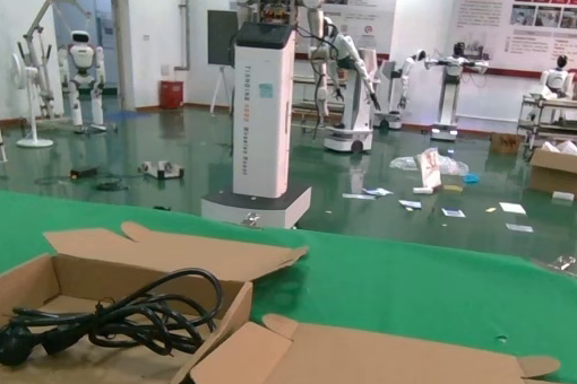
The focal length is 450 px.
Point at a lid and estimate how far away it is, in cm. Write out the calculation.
Position in the image: (233, 261)
Edges: (46, 232), (288, 266)
Apparent span = √((288 − 46)² + (266 − 232)²) = 244 px
Physical span ≈ 32.0 cm
Distance = focal length × physical span / apparent span = 450 × 32.0 / 244 = 59.0 cm
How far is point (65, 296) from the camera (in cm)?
52.5
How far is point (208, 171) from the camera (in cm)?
433.6
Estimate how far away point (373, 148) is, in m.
6.040
